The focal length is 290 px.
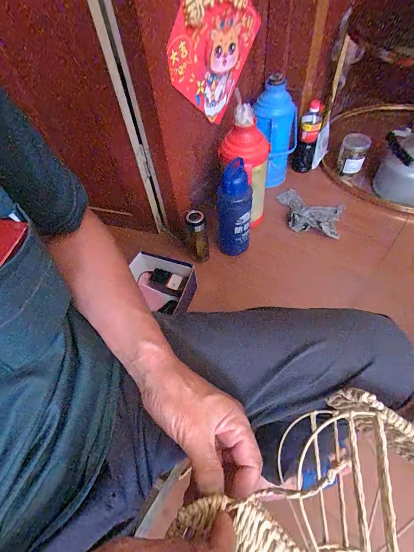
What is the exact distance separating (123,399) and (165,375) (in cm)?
8.0

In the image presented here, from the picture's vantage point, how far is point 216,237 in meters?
0.94

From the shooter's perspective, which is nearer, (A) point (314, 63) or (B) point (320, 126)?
(B) point (320, 126)

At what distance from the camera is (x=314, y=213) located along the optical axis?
3.382 ft

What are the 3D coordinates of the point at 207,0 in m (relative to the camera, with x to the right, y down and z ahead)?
(0.002, -0.640, 0.663)

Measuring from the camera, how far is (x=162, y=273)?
0.89 metres

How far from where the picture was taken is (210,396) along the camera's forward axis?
0.28 metres

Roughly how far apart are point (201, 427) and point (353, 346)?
171 mm

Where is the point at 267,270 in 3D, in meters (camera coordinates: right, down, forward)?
(0.206, -0.018, 0.979)

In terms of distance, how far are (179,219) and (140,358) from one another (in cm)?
71.9

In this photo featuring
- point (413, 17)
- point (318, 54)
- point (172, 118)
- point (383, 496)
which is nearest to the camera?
point (383, 496)

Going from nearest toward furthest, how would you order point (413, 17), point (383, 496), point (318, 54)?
point (383, 496), point (413, 17), point (318, 54)

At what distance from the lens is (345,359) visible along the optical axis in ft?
0.94

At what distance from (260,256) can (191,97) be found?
1.719 ft

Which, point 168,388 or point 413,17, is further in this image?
point 413,17

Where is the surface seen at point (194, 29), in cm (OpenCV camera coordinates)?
(-2.9, -57.5, 66.6)

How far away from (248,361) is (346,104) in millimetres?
1425

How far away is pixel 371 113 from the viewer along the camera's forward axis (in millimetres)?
1338

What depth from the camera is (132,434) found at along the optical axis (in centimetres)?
32.6

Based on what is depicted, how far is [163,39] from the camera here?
0.70 meters

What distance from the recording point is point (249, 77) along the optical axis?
3.217ft

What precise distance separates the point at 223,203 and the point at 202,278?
0.30 metres

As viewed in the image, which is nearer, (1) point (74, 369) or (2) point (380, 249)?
(1) point (74, 369)
